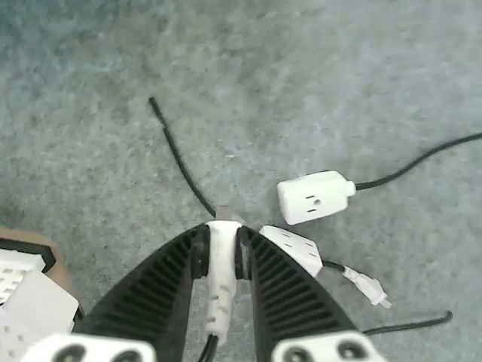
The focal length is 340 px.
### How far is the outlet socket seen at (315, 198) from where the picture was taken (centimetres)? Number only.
25.9

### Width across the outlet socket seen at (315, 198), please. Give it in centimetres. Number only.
3.5

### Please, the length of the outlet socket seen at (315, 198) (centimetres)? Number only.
6.3

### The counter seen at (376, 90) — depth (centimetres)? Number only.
26.0

